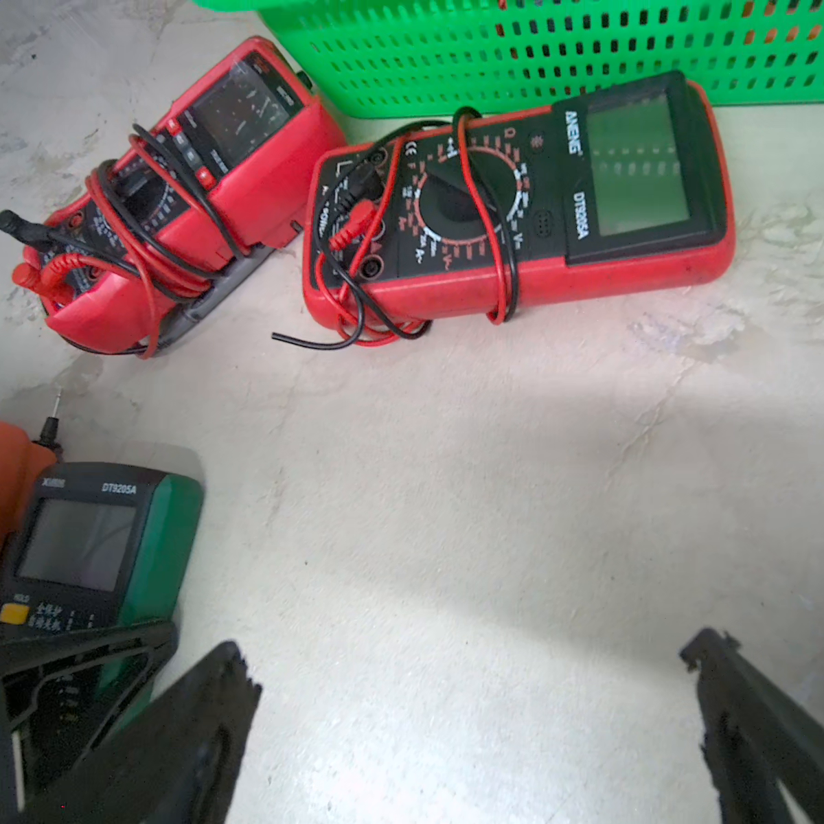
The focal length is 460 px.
does the gripper need to shift right to line up with the red multimeter near [567, 201]
Return a boolean. True
How far must the end effector move forward until its tips are level with the red multimeter near [567, 201]? 148 millimeters
In the gripper's frame, where vertically is the red multimeter near [567, 201] compared with the gripper's line of pointing? Up: 73 millimeters
